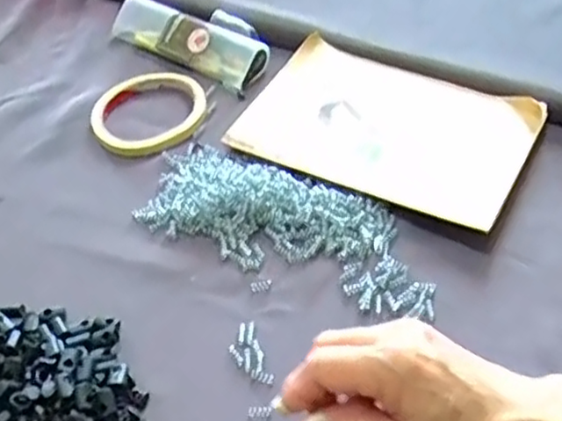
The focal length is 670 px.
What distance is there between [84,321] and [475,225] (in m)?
0.255

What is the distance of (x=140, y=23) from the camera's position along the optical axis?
633mm

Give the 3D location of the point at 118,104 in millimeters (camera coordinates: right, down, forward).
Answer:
(-136, -89, 568)

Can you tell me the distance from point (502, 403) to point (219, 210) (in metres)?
0.232

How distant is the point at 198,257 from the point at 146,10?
29.1 cm

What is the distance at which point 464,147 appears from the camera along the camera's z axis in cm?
49.9

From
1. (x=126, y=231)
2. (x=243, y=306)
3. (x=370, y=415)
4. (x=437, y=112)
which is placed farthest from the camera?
(x=437, y=112)

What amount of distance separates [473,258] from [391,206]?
66 millimetres

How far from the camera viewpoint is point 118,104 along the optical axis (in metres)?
0.568

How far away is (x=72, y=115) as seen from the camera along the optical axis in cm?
57.1

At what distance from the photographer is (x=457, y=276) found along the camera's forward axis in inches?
16.96

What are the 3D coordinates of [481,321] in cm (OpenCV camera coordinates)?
(12.2, 6.7, 40.8)

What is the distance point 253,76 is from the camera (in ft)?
1.930

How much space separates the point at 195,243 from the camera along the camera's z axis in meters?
0.459

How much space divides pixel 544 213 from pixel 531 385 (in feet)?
0.585

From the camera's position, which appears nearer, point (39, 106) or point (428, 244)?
point (428, 244)

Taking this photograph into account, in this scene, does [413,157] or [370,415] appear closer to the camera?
[370,415]

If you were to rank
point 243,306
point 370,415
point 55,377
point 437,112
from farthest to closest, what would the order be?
point 437,112
point 243,306
point 55,377
point 370,415

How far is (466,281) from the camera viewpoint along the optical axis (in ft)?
1.404

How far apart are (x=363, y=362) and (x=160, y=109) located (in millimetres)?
330

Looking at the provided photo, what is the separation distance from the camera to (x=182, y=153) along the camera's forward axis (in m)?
0.519

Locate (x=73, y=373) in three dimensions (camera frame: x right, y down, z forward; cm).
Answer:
(-11.6, 9.1, 37.6)

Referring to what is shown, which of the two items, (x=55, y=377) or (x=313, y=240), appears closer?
(x=55, y=377)
